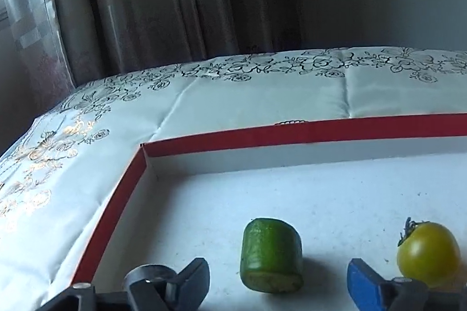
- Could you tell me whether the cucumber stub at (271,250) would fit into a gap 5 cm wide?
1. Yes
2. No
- 1
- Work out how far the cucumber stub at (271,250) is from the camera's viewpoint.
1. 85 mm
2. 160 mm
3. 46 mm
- 2
